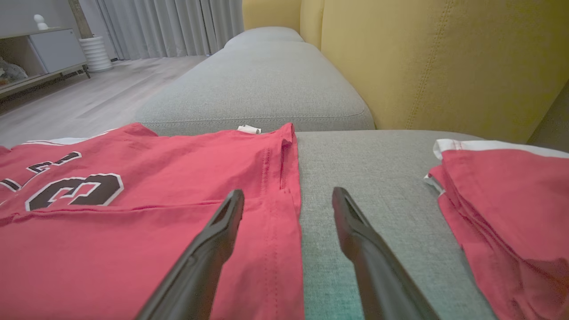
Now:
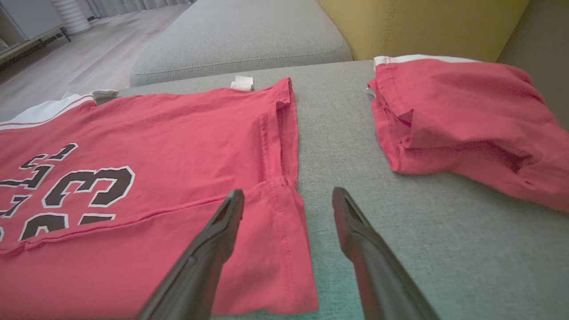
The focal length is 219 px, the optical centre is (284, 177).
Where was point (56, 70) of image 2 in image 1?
[68, 103]
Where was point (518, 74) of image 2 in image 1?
out of view
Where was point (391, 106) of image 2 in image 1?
[490, 224]
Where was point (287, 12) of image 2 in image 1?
[304, 72]
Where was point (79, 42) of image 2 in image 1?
[98, 79]
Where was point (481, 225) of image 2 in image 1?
out of view
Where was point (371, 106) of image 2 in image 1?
[438, 206]
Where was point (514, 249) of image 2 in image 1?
out of view
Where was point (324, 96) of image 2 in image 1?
[368, 183]
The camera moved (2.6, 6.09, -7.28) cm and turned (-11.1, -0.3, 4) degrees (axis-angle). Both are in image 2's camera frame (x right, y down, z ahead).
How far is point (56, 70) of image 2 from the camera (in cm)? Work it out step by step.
Same point in image 1: (68, 103)
Lens distortion: too large to triangulate
Depth by eye ≈ 158.2 cm
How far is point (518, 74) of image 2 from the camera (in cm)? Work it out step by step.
Same point in image 1: out of view, so can't triangulate
Depth by eye ≈ 20.1 cm
